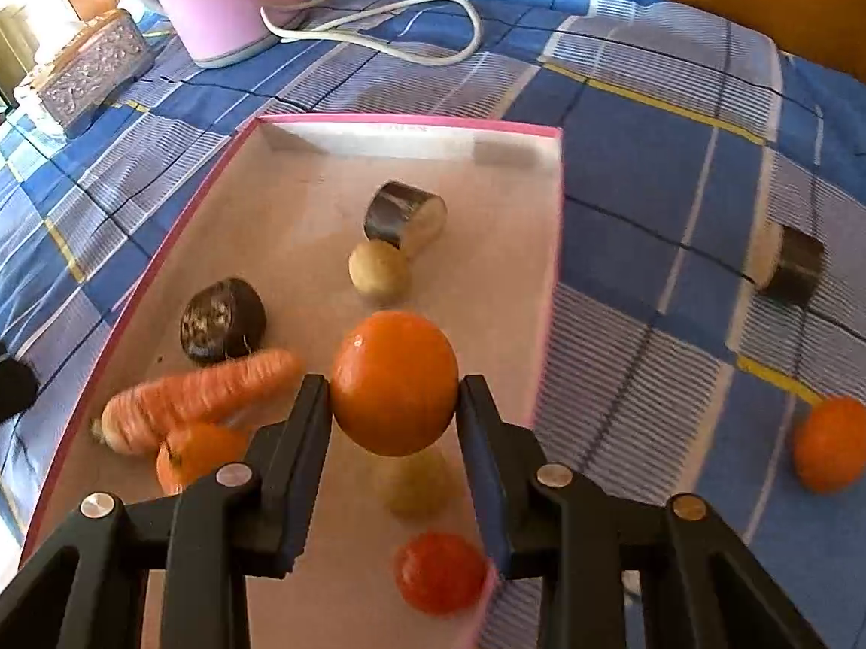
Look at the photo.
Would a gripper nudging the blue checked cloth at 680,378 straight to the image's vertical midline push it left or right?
left
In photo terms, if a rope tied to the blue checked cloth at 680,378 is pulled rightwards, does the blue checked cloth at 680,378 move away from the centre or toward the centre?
away from the centre
